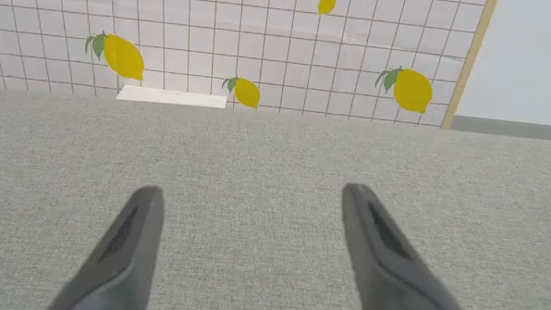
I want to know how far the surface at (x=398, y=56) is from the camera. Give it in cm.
The camera is 90.2 centimetres from the surface at (x=398, y=56).
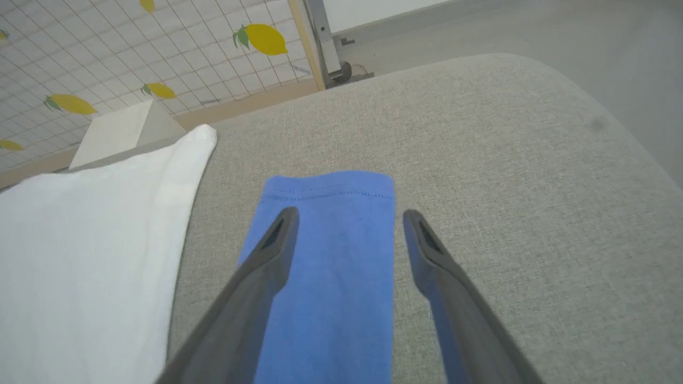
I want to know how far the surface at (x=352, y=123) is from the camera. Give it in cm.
The camera is 23.3 centimetres from the surface at (x=352, y=123).
